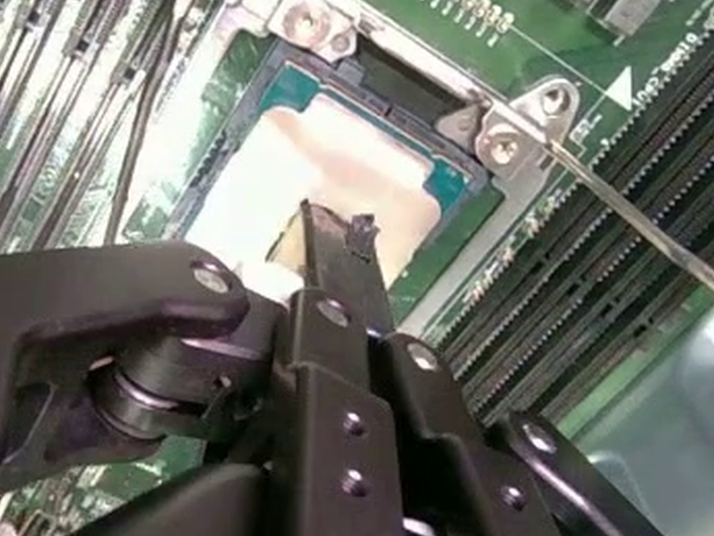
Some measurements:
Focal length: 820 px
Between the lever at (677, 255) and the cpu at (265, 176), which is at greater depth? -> the cpu
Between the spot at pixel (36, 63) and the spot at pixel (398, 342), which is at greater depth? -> the spot at pixel (36, 63)
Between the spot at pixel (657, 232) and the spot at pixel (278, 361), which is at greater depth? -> the spot at pixel (657, 232)
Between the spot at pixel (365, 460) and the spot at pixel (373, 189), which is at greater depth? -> the spot at pixel (373, 189)
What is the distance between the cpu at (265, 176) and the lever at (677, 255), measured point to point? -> 3.0 inches
